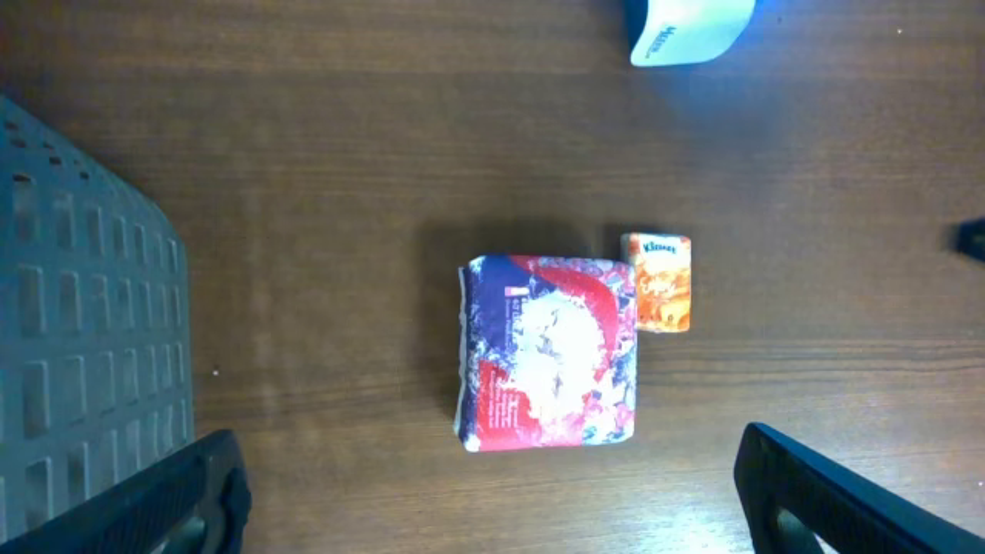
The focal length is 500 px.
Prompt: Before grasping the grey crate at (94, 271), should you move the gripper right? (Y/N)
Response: N

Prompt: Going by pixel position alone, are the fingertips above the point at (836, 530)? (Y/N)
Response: Y

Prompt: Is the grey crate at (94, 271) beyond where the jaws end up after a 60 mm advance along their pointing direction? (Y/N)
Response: Y

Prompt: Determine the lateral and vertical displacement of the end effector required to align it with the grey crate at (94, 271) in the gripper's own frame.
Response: 195 mm left, 32 mm down

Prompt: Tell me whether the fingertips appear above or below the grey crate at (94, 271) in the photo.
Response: below

